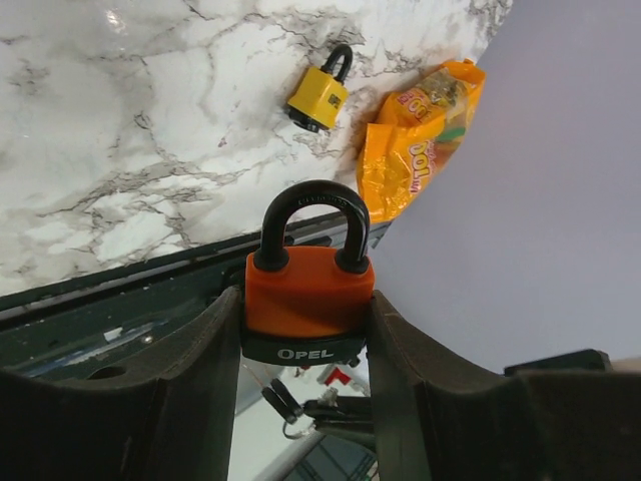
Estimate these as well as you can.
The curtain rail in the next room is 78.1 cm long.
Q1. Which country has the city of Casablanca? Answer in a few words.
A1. Morocco

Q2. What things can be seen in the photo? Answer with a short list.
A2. Two padlocks, an orange packet, a marbled surface, gripper fingers

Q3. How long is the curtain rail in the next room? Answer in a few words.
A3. 78.1 cm

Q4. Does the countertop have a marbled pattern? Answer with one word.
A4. Yes

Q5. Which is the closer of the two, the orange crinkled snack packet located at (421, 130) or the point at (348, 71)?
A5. The point at (348, 71) sits closer.

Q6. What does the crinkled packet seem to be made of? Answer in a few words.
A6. Thin plastic film

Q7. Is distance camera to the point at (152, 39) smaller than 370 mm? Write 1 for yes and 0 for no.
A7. 1

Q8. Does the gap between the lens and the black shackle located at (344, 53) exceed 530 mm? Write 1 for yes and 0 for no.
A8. 0

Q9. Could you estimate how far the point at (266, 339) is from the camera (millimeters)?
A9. Estimated at 128 mm.

